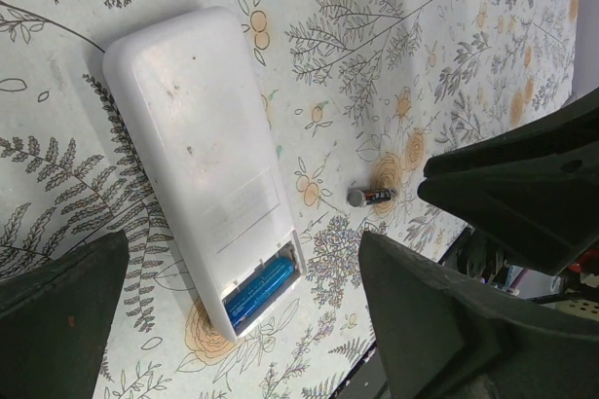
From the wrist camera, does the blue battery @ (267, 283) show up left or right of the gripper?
right
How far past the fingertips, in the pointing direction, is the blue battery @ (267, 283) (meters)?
roughly 0.010 metres
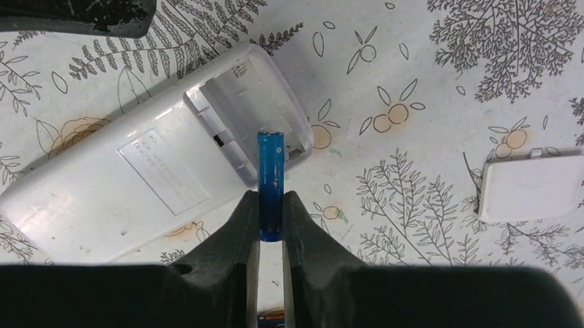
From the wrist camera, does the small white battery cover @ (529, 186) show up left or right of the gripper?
right
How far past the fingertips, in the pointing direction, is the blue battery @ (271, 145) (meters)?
roughly 0.007 metres
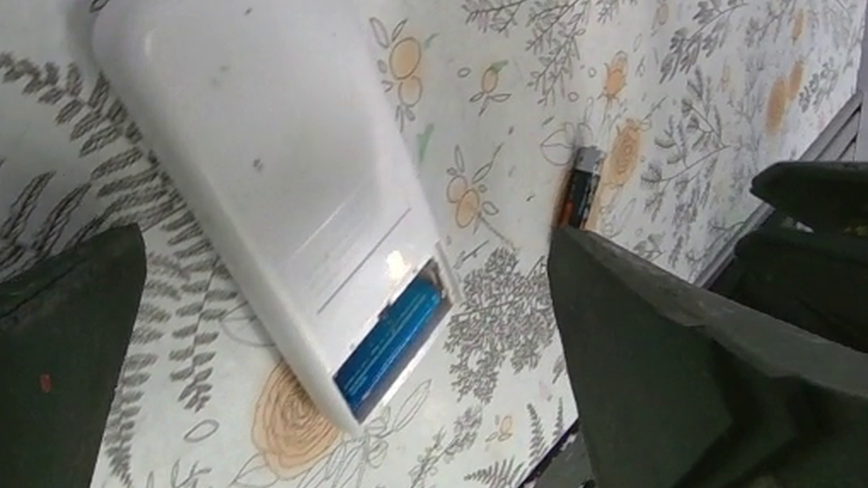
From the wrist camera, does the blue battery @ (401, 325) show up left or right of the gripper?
right
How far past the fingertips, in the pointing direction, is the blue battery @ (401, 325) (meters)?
roughly 0.015 metres
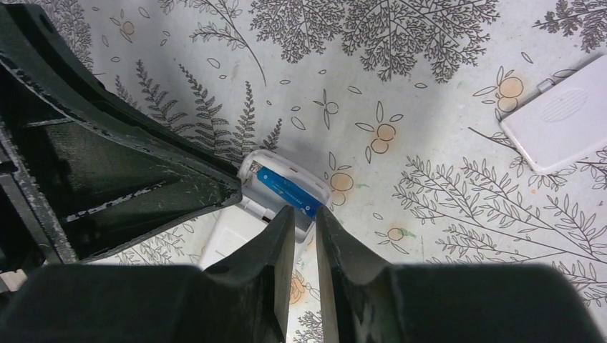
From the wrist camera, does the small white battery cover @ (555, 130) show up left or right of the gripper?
right
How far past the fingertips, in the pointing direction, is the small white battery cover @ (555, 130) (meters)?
roughly 0.025 metres
